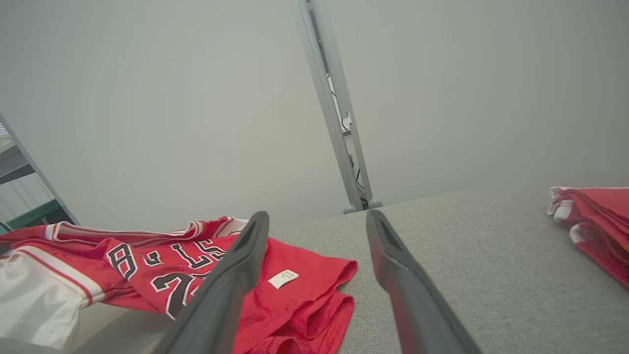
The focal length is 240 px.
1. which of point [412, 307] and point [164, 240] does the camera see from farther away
Point [164, 240] is the farther one.
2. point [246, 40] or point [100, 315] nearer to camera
That would be point [100, 315].
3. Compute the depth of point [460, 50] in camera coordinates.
52 centimetres or so.
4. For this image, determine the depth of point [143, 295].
I'd say 25 centimetres.
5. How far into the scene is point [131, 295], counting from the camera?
26 centimetres from the camera.
